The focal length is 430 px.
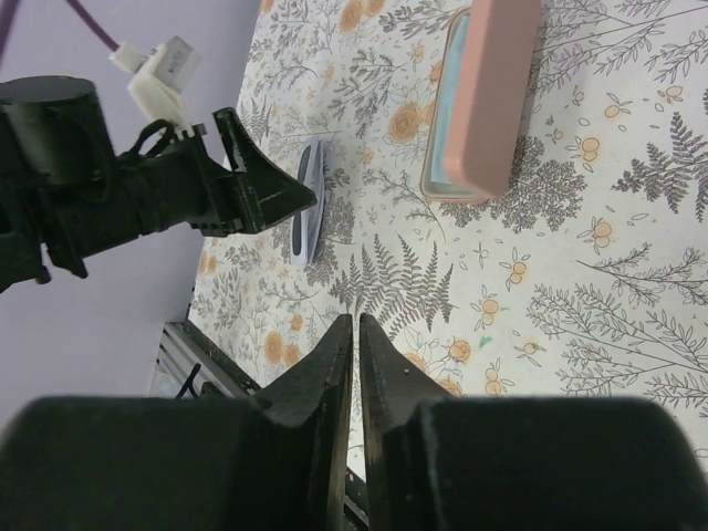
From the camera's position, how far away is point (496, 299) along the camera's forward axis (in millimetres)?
330

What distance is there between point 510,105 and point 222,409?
31.4 centimetres

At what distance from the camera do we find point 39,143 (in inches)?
10.29

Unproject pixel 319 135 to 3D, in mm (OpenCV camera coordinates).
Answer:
(-47, -161, 517)

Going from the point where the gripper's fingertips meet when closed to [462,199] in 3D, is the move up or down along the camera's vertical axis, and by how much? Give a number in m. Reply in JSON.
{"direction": "up", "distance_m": 0.076}

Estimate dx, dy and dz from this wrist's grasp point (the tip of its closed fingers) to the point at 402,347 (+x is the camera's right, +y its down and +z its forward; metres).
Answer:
(0.041, 0.050, 0.241)

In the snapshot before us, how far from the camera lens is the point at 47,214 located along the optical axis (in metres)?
0.287

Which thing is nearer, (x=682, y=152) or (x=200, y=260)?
(x=682, y=152)

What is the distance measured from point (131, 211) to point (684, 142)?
14.52 inches

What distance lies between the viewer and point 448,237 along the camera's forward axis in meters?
0.368

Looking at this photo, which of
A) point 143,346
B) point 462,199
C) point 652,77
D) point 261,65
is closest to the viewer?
point 652,77

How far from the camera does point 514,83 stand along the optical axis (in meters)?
0.296

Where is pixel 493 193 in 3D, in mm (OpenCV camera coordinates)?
(95, -54, 302)

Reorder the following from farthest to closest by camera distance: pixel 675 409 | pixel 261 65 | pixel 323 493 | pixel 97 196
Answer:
pixel 261 65, pixel 97 196, pixel 675 409, pixel 323 493

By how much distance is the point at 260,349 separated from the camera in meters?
0.556

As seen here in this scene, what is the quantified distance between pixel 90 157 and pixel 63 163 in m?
0.015

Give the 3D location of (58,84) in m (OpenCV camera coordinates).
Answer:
(-0.191, -0.118, 0.272)

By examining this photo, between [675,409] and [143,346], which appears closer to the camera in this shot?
[675,409]

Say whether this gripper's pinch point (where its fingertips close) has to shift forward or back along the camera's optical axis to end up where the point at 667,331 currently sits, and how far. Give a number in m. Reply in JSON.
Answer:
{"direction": "forward", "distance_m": 0.101}

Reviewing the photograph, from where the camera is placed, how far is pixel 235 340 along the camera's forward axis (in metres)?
0.605

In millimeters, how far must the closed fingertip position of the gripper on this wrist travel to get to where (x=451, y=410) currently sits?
117

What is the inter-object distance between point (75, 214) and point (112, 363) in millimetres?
559

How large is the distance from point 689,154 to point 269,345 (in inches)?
17.78

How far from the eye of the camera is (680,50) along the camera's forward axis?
261 millimetres

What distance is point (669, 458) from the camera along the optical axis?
1.21 inches

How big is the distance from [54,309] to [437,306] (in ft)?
2.054

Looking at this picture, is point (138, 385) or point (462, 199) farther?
point (138, 385)
